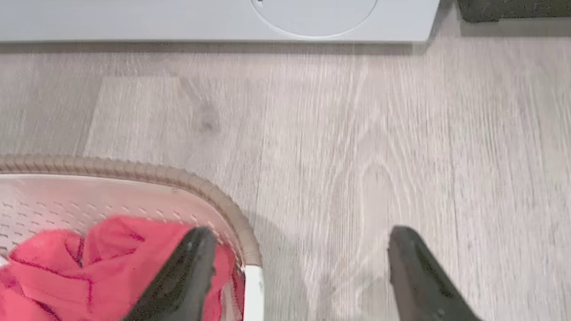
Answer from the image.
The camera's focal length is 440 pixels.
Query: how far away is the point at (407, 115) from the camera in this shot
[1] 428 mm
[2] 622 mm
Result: 1
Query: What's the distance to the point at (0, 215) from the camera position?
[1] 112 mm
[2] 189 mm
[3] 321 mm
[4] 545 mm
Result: 3
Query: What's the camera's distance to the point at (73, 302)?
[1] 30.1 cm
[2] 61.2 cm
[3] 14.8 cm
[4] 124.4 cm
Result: 1
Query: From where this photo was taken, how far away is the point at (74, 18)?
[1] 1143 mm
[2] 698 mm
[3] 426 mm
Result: 3
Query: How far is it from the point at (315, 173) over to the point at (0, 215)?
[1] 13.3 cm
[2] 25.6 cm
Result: 2
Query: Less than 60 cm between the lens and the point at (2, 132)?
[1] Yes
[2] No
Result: 1
